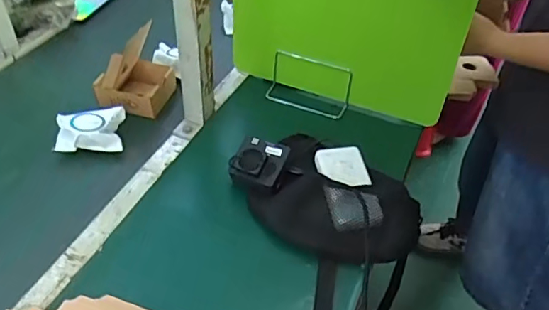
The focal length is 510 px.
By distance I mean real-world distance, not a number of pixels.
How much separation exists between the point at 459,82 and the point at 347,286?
20.92 inches

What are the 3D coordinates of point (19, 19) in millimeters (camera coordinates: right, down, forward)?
(-551, -292, 1111)

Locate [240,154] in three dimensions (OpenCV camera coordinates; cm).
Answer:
(-5.1, -0.1, 78.1)

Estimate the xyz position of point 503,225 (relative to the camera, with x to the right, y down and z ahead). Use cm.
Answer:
(45.8, 14.1, 102.8)

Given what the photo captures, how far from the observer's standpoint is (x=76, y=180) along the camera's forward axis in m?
0.873

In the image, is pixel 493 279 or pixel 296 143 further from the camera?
pixel 493 279

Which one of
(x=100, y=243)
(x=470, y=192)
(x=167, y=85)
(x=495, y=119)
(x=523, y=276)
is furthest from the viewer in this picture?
(x=470, y=192)

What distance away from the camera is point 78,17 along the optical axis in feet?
4.142

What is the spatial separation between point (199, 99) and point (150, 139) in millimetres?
110

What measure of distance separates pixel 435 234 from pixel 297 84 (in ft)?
2.807

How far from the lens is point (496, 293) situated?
1.142 meters

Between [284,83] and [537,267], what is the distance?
24.80 inches

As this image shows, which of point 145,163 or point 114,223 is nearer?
point 114,223

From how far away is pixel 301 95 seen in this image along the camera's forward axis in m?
0.967

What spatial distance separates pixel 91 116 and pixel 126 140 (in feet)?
0.228

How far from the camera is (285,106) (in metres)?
0.956

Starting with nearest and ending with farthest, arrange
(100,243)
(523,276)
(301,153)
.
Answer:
1. (100,243)
2. (301,153)
3. (523,276)

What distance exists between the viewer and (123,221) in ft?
2.448

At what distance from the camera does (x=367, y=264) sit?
0.693m

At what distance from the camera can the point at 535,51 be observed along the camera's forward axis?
807 mm

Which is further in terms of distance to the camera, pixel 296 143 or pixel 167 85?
pixel 167 85

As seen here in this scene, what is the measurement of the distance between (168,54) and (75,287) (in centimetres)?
52.0

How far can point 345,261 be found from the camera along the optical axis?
697mm
